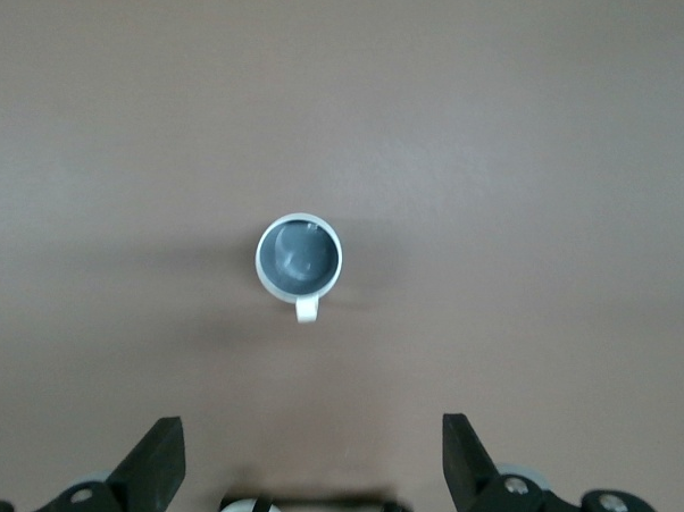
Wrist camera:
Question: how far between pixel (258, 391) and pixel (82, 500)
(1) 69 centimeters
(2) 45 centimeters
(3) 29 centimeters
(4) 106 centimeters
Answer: 2

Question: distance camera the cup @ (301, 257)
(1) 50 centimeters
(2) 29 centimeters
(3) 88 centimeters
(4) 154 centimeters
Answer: 1

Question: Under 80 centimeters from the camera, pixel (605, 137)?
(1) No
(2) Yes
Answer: 2

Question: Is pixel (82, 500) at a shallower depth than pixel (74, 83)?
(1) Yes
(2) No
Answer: 1

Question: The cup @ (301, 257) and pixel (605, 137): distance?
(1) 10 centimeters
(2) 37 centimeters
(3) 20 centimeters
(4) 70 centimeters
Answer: 2

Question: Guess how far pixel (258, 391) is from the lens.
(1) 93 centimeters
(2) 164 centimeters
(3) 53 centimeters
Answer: 3

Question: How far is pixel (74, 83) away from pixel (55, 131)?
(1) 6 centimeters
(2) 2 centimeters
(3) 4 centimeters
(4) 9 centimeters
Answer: 1

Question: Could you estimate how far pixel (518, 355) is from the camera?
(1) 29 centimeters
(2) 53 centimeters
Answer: 2

